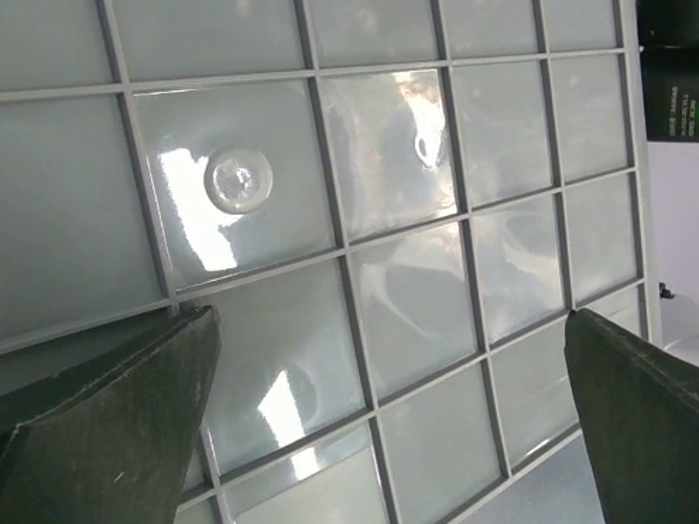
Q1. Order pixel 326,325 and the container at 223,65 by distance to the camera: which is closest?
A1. the container at 223,65

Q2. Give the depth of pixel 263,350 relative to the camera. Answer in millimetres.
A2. 182 millimetres

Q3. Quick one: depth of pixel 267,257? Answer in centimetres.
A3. 18.1 centimetres

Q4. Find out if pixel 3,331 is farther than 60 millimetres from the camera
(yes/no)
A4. yes

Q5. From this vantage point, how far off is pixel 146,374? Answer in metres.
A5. 0.111 metres

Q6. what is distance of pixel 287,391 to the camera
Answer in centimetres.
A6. 18.8 centimetres

